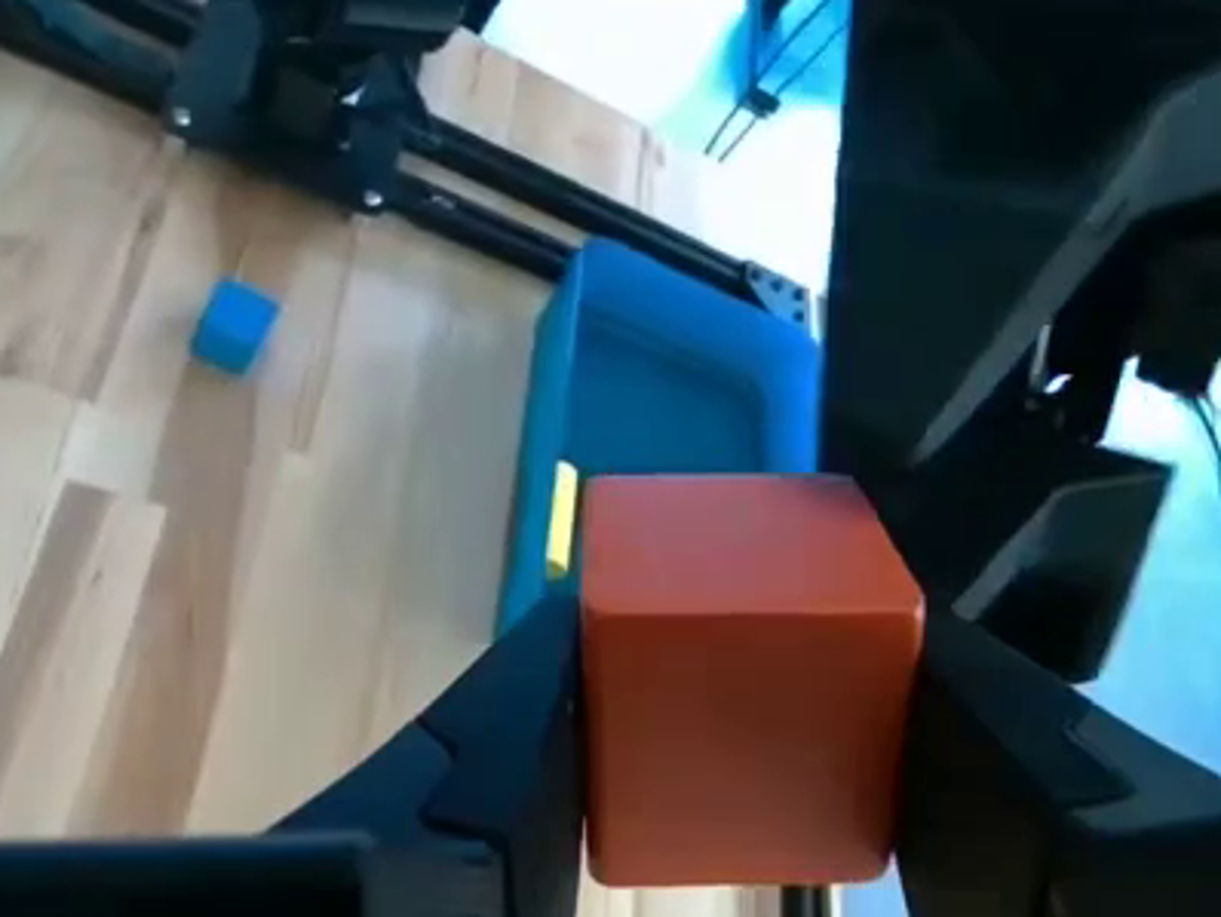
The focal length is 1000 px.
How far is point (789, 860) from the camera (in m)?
0.091
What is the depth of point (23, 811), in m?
0.389
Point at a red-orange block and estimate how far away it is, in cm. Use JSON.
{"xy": [747, 584], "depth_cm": 8.5}
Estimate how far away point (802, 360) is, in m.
0.673
